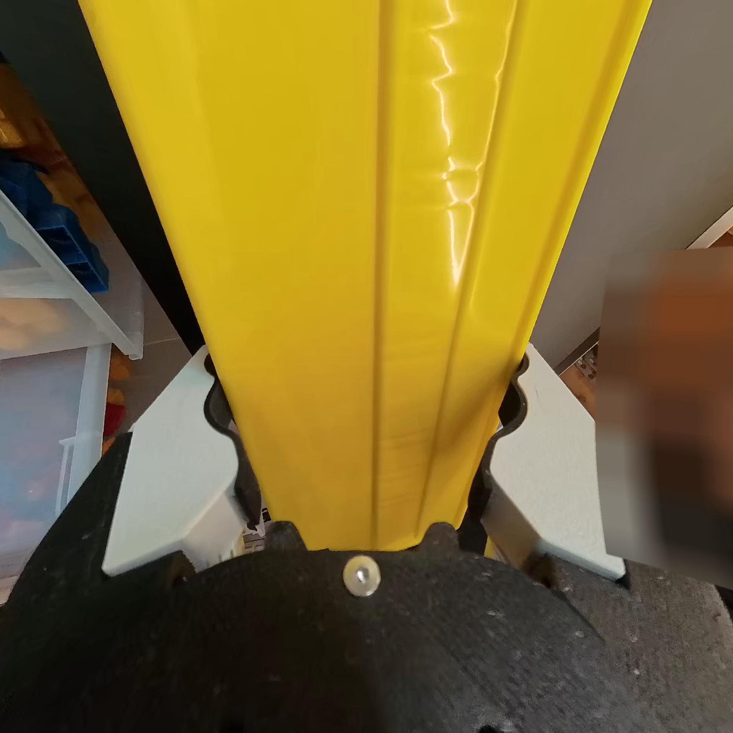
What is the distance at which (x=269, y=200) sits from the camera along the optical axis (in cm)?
7.0

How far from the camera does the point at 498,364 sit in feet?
0.358

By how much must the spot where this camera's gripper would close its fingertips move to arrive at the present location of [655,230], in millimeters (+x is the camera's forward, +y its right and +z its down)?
(286, 412, -180)

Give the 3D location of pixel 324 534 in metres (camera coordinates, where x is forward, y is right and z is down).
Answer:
(0.151, -0.021, 0.083)

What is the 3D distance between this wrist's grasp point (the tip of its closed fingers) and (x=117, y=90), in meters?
0.112

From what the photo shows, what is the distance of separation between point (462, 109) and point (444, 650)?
9.8 cm

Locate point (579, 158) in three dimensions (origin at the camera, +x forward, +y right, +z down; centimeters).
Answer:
(7.6, 5.3, -5.2)

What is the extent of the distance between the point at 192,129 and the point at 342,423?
0.087 m

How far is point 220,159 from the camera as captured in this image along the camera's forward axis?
6.5 cm

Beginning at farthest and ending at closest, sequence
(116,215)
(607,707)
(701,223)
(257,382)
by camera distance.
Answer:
(701,223) → (116,215) → (257,382) → (607,707)

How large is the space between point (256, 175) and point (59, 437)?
0.328 m

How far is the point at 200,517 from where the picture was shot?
0.062m

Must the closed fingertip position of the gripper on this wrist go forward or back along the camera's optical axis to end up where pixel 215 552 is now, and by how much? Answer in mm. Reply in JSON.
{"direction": "back", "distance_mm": 88}

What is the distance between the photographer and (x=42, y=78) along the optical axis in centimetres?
13.5

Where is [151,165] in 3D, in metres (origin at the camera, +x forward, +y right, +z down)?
(0.064, -0.044, -0.041)

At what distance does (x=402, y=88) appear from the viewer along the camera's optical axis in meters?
0.062

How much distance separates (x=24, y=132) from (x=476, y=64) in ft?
1.453

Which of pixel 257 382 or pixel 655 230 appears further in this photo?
pixel 655 230

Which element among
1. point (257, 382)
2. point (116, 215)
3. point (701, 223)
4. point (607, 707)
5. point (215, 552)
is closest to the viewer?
point (607, 707)

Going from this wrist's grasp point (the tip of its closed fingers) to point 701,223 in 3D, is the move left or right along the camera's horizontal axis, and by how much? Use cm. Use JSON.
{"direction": "right", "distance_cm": 46.5}

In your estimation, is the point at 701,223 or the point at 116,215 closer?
the point at 116,215

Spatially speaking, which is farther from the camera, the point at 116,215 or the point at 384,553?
the point at 116,215

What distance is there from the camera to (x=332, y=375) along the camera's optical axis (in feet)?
0.323

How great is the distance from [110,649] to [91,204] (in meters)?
0.471

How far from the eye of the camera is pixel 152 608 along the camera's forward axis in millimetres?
49

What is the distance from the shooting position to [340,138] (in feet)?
0.215

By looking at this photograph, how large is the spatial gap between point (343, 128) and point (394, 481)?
0.406 ft
